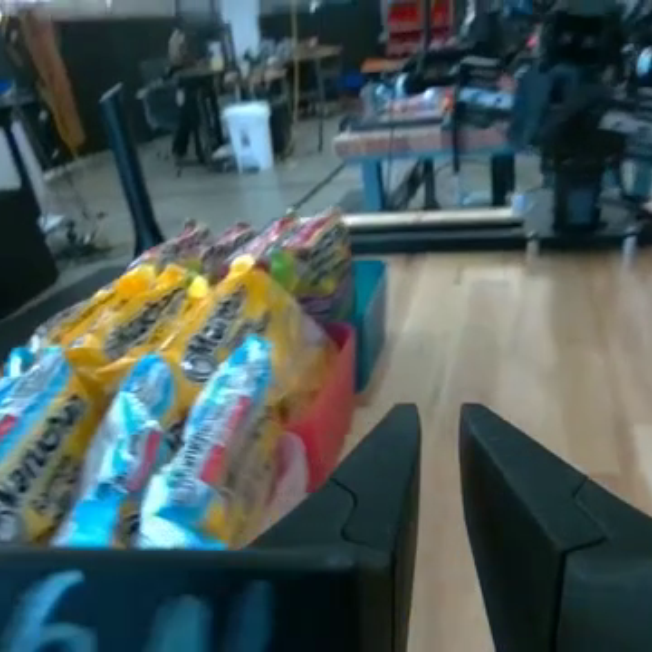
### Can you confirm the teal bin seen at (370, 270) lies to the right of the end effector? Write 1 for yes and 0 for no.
0

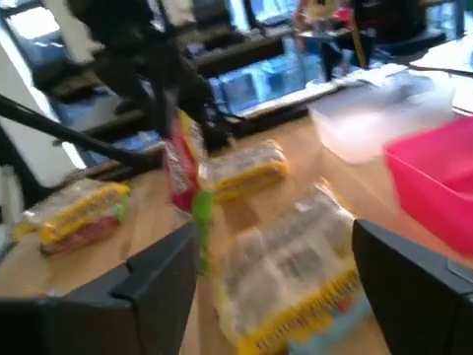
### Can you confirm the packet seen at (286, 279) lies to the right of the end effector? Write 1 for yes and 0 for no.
1

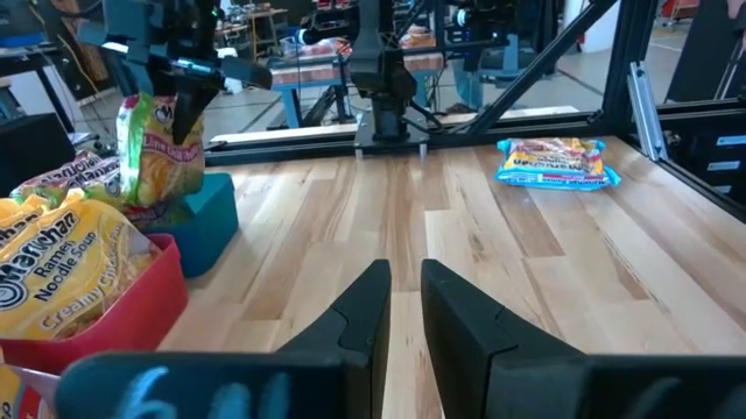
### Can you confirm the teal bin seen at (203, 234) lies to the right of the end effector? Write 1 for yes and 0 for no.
0

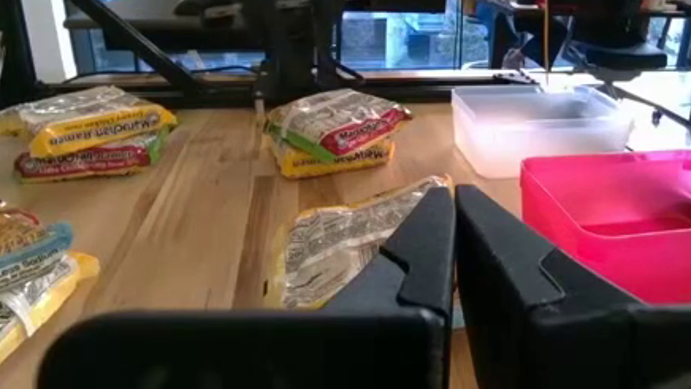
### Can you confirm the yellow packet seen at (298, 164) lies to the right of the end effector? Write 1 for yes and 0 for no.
0

